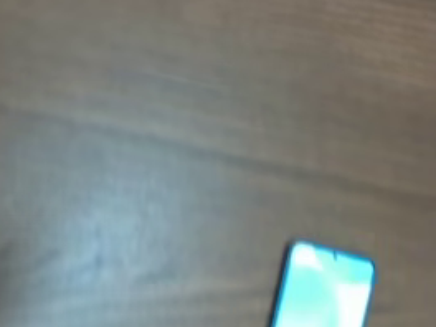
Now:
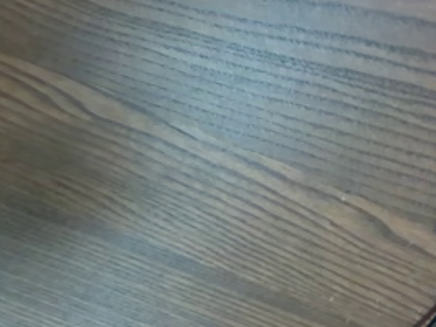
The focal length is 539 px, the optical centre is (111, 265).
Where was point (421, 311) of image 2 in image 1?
out of view
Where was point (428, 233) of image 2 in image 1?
out of view
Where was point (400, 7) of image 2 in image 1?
[154, 296]
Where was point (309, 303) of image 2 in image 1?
out of view
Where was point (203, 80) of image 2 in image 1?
out of view
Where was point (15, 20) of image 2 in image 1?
out of view
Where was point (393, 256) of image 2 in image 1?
out of view
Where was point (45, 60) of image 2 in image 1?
out of view
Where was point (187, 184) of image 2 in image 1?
out of view
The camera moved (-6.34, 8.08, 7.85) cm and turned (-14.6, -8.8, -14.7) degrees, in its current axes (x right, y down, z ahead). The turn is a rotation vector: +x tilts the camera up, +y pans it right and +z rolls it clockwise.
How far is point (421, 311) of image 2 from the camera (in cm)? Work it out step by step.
Match in image 1: out of view, so can't triangulate
Estimated depth ≈ 34.9 cm
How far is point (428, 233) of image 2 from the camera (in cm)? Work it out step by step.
Match in image 1: out of view, so can't triangulate
Estimated depth ≈ 33.1 cm
